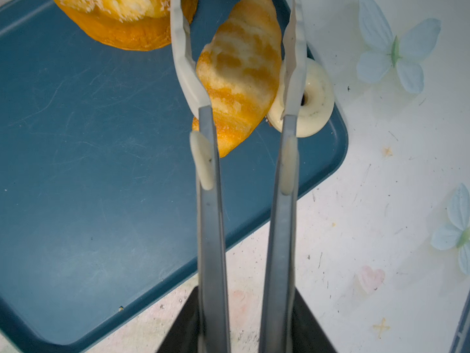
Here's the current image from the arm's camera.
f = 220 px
remaining stroke from fingertips to the dark teal tray at (62, 221):
106 mm
the dark teal tray at (62, 221) lateral offset from jaws:
left by 169 mm
